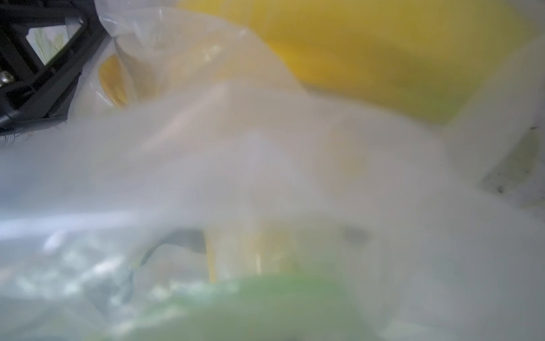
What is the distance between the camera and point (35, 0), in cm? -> That's 12.6 cm.
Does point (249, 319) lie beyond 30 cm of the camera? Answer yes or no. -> No
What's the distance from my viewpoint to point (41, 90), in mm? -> The depth is 127 mm.
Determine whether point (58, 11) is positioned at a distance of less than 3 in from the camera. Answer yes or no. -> No
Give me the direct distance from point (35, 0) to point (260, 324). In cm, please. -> Around 23.4 cm, point to point.
